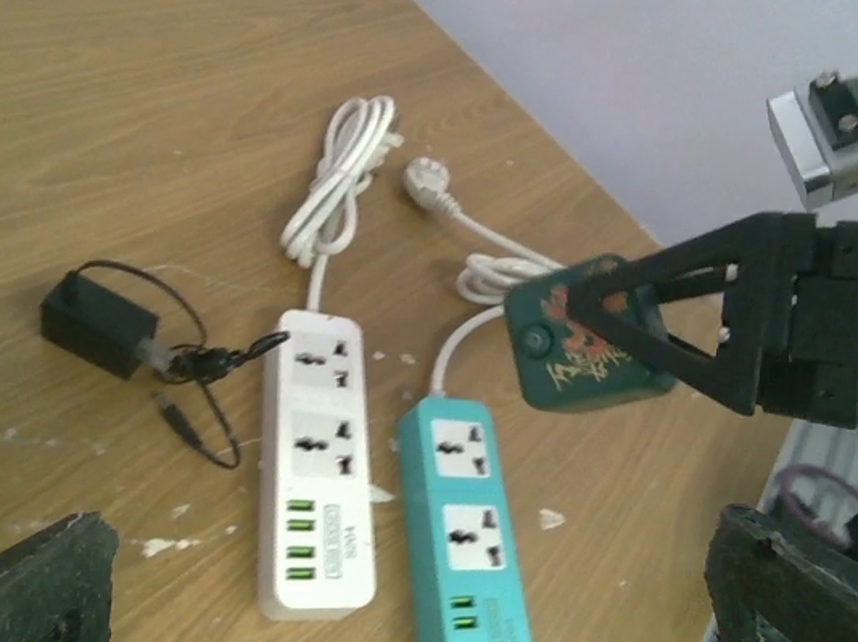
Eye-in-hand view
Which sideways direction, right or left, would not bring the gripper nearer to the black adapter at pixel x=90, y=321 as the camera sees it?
right
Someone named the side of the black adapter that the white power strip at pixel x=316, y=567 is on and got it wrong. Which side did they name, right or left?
left
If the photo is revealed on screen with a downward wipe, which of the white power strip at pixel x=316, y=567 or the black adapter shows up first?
the black adapter
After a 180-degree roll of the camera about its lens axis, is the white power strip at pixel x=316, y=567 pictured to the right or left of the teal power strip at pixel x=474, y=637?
right
